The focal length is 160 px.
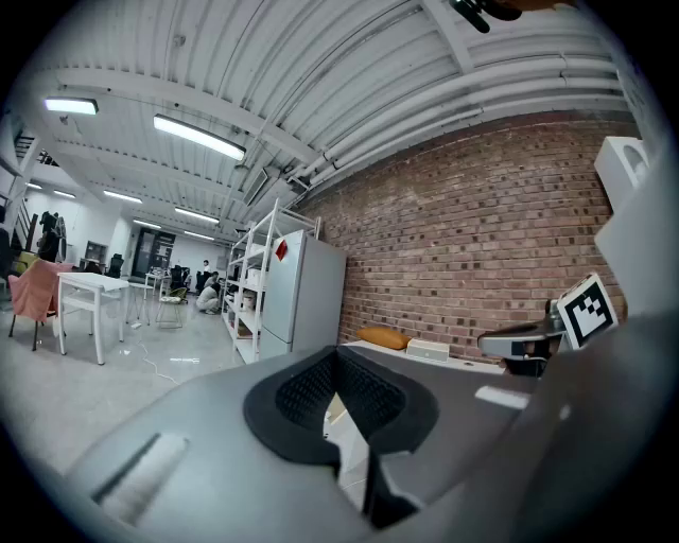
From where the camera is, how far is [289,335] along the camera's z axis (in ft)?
3.50

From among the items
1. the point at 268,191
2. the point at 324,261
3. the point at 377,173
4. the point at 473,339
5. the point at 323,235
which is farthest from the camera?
the point at 268,191

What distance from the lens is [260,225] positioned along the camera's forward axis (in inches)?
77.62

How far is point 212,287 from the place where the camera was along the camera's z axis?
12.767 ft

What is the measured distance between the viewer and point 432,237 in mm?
1069

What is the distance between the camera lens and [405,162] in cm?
132.1

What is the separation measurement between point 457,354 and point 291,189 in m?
2.79

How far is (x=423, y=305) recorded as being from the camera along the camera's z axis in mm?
1032

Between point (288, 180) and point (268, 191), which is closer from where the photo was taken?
point (288, 180)

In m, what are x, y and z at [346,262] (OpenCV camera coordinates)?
(0.095, -0.076, 1.640)

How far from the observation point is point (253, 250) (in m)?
2.03

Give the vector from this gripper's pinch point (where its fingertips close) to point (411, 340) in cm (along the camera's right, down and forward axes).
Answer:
(46.6, 40.5, 81.6)

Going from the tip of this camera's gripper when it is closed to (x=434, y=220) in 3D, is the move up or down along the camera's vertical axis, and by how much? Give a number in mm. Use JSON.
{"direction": "up", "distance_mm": 429}

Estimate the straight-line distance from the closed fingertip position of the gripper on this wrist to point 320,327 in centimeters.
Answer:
127.0

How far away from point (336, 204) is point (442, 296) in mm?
1590

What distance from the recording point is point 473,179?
0.88 metres

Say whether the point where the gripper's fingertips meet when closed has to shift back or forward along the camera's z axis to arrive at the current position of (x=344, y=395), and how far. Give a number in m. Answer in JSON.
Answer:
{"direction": "back", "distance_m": 0.019}

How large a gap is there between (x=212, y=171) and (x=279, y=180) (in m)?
1.50

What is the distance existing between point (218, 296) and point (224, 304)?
2.358 ft

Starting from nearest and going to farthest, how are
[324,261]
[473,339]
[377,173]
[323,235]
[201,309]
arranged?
[473,339] < [324,261] < [377,173] < [323,235] < [201,309]

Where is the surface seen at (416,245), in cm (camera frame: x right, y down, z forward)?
(60.8, -18.7, 115.0)

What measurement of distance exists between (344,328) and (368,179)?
1.60 meters

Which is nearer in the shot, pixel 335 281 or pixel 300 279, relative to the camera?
pixel 300 279

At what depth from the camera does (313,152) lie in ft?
6.13

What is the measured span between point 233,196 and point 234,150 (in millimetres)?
1725

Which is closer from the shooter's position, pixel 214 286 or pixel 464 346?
pixel 464 346

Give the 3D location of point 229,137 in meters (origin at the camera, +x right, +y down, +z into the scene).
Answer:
(-1.448, -1.791, 1.545)
